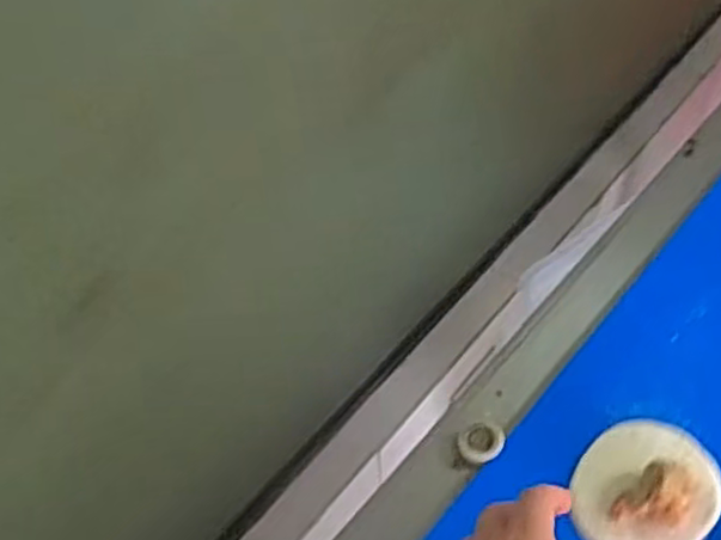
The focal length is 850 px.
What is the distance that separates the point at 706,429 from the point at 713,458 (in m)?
0.024

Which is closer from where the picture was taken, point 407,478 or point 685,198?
point 407,478

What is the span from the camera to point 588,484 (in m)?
0.547

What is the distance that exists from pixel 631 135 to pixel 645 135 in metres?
0.028

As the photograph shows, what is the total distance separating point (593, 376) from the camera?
0.609 metres

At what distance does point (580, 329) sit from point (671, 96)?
965mm

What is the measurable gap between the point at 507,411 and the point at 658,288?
0.169 m

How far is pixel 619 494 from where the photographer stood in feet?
1.743

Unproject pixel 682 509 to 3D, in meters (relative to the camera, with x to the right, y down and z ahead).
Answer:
(0.202, 0.150, 0.505)

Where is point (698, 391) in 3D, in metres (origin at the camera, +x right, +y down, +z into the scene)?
(0.247, 0.088, 0.592)

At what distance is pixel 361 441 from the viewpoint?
110.5 cm

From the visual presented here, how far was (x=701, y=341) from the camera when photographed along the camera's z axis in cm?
61.9

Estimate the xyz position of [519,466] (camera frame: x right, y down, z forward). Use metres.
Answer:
(0.108, 0.133, 0.559)

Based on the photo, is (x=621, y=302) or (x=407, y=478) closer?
(x=407, y=478)

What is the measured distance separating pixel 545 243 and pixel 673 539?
0.810 m

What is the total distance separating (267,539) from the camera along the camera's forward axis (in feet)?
3.258

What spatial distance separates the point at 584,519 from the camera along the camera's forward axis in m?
0.529

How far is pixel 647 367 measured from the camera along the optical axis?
0.609 metres

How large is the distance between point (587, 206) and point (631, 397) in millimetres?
810

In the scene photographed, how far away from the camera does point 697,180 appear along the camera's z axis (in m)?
0.723
